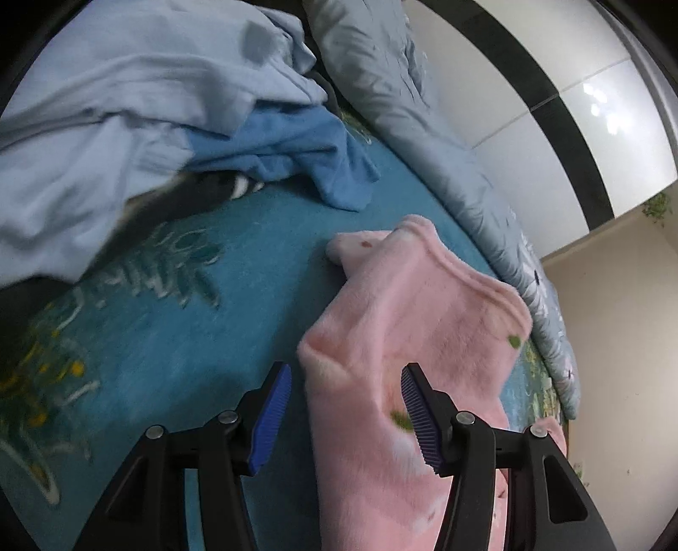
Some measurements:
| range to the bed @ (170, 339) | 118 mm |
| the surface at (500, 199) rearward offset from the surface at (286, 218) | 461 mm |
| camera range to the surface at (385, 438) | 111 mm |
